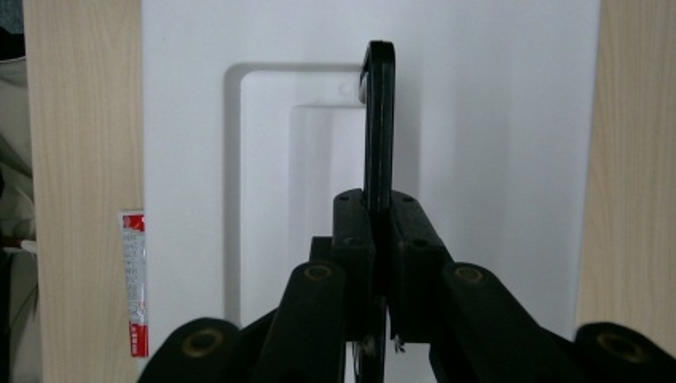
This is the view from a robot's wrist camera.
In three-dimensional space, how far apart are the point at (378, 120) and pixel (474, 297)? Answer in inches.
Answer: Roughly 2.0 in
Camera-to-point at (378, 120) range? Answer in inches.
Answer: Roughly 3.7 in
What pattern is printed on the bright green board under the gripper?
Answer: The board is plain white, not green
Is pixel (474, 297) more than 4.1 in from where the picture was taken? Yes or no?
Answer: No
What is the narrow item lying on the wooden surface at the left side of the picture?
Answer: A small red and white packet
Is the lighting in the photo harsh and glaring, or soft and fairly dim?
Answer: Soft and fairly dim
